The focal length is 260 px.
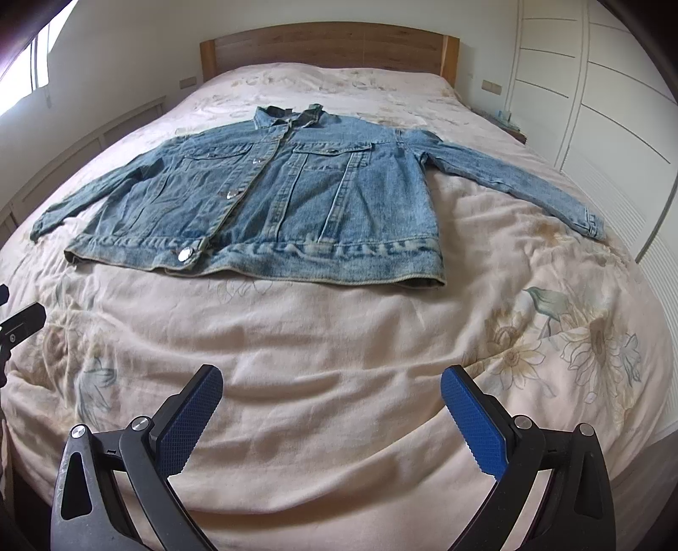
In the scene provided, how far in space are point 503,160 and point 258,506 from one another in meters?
0.604

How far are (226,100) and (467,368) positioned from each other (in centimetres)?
126.7

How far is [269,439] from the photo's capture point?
0.118 metres

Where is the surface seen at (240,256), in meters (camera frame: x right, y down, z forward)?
(-0.068, -0.024, 0.183)

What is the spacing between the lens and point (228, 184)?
0.271 metres

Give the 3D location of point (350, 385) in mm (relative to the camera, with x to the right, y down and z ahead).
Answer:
(9, 53, 136)

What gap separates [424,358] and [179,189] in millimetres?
328

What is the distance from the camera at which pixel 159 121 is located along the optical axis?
2.521 feet

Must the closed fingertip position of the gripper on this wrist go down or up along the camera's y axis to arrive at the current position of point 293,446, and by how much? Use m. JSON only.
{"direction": "down", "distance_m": 0.046}

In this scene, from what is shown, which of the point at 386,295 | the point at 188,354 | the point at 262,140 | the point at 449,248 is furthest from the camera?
the point at 262,140

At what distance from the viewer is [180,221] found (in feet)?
0.732

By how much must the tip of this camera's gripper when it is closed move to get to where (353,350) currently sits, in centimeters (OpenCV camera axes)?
(1.0, -0.1, 2.0)

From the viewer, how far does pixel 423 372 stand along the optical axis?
5.55 inches

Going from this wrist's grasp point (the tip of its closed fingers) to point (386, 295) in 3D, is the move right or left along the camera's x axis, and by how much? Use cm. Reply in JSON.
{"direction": "right", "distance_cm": 3.4}

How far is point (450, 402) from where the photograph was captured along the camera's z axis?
9.4 centimetres

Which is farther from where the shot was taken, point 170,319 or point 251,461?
point 170,319

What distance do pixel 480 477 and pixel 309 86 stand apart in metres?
1.344

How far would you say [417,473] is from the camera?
10.7 cm

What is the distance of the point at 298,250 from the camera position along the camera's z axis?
191mm

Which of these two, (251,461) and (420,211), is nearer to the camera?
(251,461)

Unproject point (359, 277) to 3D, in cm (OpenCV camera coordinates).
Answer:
(1.7, -0.7, 17.8)

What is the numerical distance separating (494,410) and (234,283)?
169 millimetres

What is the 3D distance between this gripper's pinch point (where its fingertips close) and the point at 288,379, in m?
0.031

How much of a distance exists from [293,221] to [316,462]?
0.183 m

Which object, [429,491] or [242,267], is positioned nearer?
[429,491]

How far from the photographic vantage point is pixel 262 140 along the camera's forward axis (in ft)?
1.250

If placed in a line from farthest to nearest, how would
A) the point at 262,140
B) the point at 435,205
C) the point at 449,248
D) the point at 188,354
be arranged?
the point at 262,140, the point at 435,205, the point at 449,248, the point at 188,354
